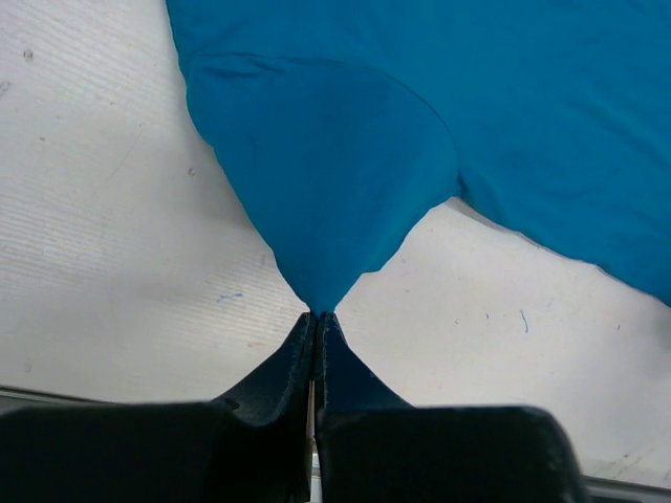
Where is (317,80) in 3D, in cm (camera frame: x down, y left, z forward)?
(-10.8, 1.6, 25.1)

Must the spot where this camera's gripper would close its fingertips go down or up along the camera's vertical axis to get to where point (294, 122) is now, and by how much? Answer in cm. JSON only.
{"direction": "up", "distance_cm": 10.5}

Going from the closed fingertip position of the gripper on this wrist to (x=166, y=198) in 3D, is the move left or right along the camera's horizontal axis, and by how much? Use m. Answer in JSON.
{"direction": "left", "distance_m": 0.094}

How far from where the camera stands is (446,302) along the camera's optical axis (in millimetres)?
325

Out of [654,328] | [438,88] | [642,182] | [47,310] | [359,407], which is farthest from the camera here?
[654,328]

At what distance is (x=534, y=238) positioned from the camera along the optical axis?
1.133ft

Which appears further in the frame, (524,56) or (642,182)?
(642,182)

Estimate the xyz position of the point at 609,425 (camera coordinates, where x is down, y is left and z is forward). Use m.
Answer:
(0.186, -0.291, 0.440)

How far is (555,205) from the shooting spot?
0.351m

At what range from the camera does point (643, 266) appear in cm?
41.3

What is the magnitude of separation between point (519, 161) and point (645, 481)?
44.3 centimetres

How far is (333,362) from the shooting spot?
9.9 cm

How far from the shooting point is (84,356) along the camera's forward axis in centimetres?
23.3

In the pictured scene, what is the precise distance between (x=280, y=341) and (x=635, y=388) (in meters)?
0.413

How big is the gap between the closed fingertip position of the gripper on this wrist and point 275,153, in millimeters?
130

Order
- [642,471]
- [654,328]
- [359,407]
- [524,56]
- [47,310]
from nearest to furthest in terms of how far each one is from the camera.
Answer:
1. [359,407]
2. [47,310]
3. [524,56]
4. [654,328]
5. [642,471]

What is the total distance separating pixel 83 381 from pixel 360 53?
0.261 metres

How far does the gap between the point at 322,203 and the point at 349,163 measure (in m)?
0.034

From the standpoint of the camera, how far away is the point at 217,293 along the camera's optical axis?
25.5 cm

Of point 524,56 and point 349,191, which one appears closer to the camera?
point 349,191

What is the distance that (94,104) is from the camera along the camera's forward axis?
8.45 inches

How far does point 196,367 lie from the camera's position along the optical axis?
259 mm

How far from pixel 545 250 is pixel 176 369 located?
0.310m

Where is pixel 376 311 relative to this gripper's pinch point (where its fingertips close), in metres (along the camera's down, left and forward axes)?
(0.017, -0.034, 0.154)

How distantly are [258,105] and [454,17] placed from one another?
0.155 metres

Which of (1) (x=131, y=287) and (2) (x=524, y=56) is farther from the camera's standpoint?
(2) (x=524, y=56)

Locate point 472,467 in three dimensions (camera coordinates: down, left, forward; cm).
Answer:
(1.6, -1.0, 3.1)
